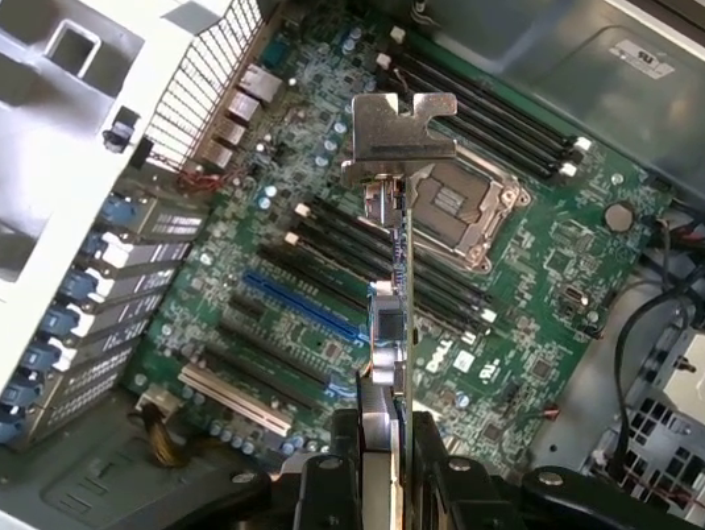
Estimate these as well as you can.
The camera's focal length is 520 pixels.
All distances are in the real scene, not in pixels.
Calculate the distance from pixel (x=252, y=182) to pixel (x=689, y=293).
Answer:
33 cm
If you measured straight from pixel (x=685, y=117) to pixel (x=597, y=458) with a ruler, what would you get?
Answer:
25 cm
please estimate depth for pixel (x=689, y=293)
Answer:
38 cm
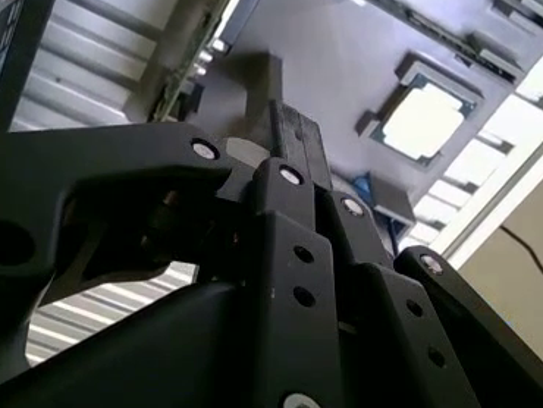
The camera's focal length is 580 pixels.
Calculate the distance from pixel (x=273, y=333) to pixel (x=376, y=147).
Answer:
34 cm
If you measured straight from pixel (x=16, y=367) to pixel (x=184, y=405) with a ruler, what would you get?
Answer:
2 cm
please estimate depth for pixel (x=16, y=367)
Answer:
7 cm
